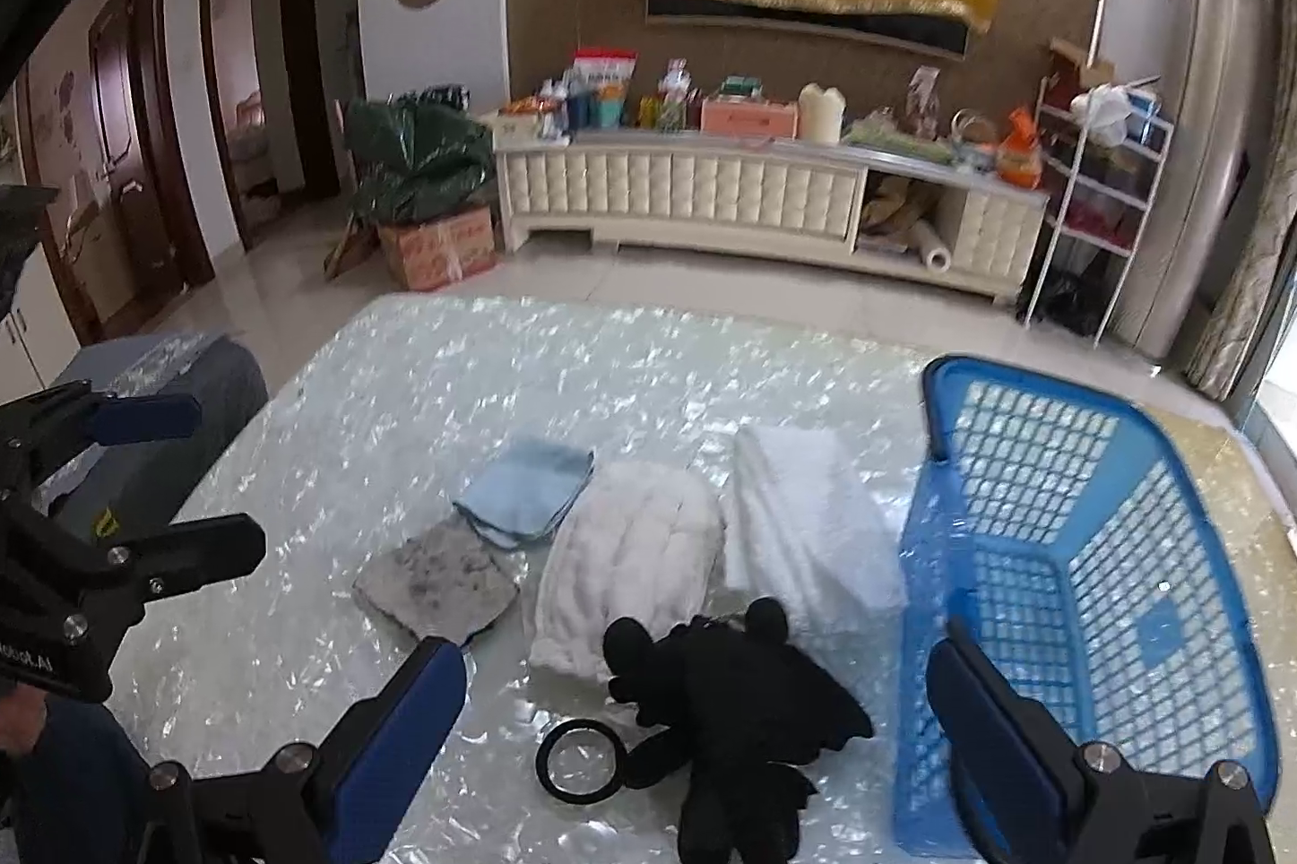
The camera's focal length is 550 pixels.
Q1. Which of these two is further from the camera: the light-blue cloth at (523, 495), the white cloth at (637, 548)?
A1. light-blue cloth

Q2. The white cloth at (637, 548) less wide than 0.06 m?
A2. no

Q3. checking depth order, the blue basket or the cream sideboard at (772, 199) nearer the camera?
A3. blue basket

